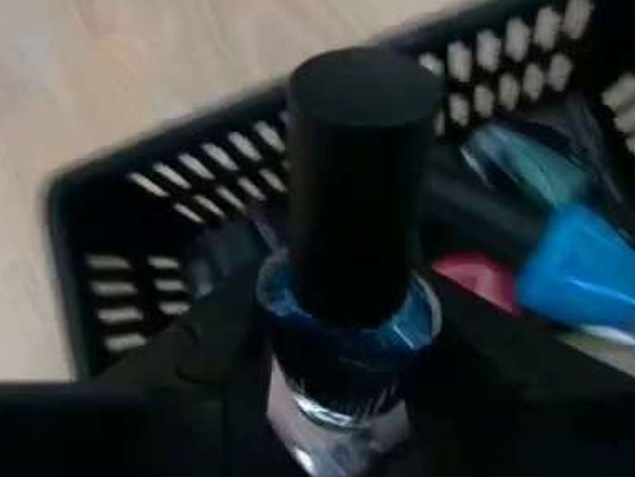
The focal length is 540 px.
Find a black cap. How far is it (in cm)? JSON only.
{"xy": [365, 94], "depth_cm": 6.3}
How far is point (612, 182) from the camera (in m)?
0.15
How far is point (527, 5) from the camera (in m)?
0.11
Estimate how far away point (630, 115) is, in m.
0.14
